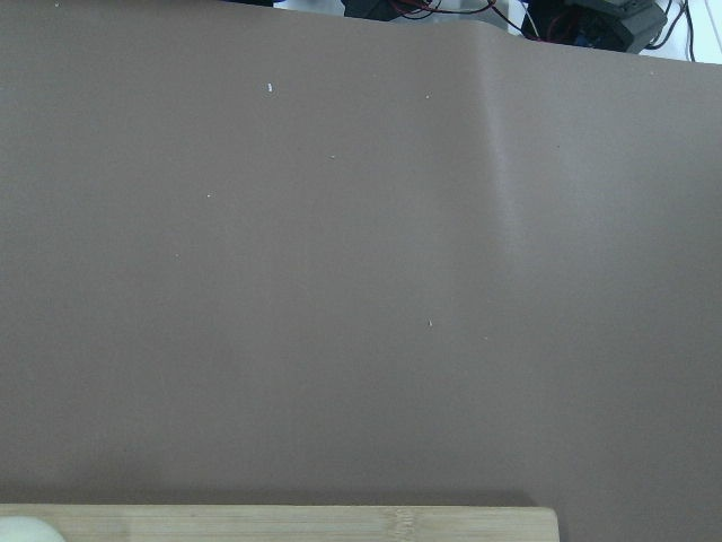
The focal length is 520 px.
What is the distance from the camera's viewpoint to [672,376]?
339mm

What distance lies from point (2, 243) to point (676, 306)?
1.406 feet

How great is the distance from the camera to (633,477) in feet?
1.02

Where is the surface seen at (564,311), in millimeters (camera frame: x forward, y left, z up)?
(344, -133, -24)

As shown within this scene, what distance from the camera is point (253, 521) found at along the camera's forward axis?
0.26 m

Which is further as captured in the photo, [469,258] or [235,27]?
[235,27]

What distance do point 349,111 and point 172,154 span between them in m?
0.12

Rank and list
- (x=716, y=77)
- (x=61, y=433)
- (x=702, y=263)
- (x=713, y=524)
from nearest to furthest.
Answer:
(x=61, y=433) < (x=713, y=524) < (x=702, y=263) < (x=716, y=77)

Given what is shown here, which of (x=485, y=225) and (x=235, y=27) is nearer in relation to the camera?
(x=485, y=225)

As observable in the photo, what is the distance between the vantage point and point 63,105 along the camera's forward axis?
341 mm

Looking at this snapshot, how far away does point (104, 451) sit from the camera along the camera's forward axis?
0.27 meters

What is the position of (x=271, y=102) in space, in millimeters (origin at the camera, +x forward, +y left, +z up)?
(366, 63, 120)

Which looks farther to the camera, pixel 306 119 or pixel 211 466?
pixel 306 119

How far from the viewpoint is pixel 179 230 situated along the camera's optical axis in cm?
32.3

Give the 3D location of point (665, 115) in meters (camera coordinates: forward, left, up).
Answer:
(0.419, -0.243, 0.127)

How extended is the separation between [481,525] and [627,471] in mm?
104

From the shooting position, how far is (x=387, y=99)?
1.255ft

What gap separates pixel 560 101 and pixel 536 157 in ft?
0.20

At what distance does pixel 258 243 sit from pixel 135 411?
0.12 meters

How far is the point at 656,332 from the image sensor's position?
13.71 inches

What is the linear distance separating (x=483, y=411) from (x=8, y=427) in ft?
0.85

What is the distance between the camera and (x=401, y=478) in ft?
0.95

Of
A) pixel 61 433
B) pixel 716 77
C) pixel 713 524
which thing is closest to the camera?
pixel 61 433
